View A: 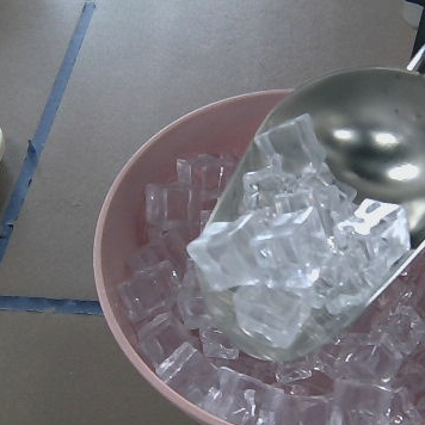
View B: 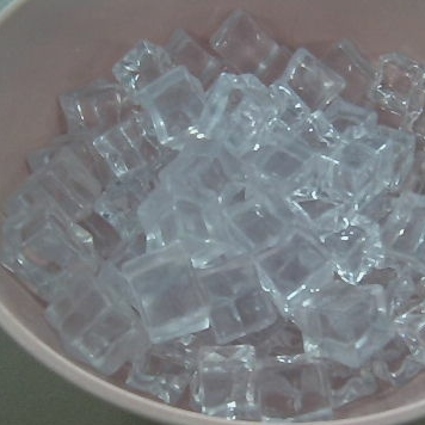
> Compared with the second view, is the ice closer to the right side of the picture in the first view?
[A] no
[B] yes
[B] yes
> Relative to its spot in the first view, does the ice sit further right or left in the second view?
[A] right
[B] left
[B] left
